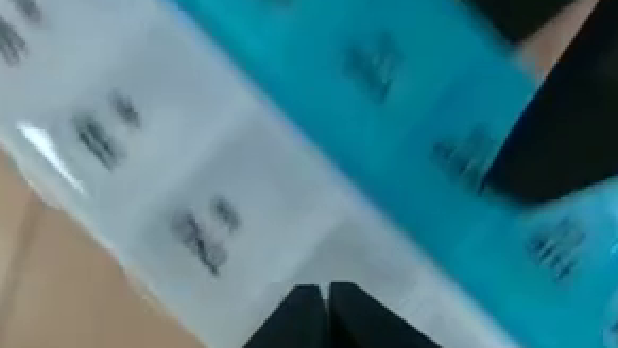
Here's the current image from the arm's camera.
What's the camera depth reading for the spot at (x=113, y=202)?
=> 124 mm
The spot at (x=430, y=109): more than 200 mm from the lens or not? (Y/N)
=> N
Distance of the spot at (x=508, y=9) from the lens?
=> 167 mm
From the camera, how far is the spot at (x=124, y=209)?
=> 124 mm
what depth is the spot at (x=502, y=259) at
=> 135 mm
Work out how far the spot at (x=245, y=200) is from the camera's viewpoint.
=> 127 mm
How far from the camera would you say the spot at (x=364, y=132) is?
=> 133 mm
